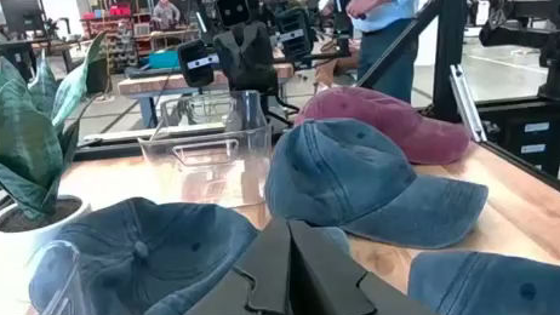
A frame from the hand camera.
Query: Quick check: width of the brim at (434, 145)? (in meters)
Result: 0.066
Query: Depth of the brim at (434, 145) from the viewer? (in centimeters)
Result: 58.8
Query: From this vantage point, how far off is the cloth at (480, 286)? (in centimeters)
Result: 26.3
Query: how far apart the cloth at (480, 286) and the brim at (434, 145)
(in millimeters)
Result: 364
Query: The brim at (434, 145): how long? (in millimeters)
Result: 93
